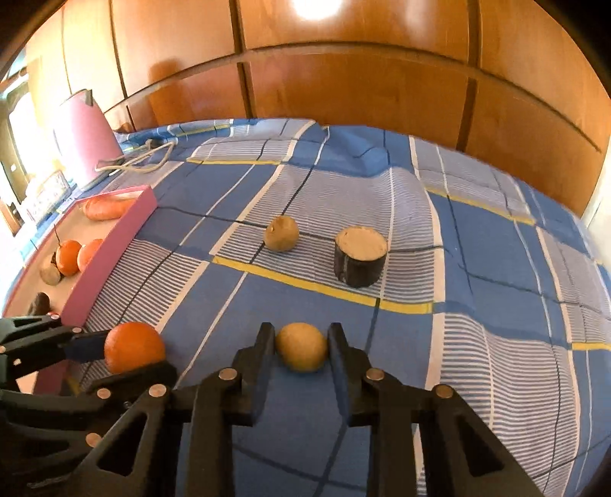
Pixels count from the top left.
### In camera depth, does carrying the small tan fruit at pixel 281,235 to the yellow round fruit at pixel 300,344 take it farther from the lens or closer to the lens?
closer

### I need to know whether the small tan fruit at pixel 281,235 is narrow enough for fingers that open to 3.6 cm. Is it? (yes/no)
Yes.

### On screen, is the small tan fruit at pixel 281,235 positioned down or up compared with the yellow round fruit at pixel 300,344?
up

